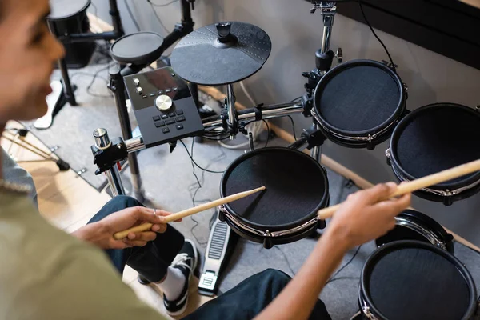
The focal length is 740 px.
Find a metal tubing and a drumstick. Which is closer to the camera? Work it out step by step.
Metal tubing: pixel (125, 125), depth ≈ 221.5 cm
Drumstick: pixel (189, 212), depth ≈ 160.4 cm
Comparison: 160.4 < 221.5
Closer: drumstick
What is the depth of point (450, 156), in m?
1.71
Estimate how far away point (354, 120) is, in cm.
181.5
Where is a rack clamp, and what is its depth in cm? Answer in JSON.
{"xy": [107, 151], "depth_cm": 188.3}
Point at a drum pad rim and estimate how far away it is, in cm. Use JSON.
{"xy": [276, 226], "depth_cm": 168.8}
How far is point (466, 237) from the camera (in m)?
2.19
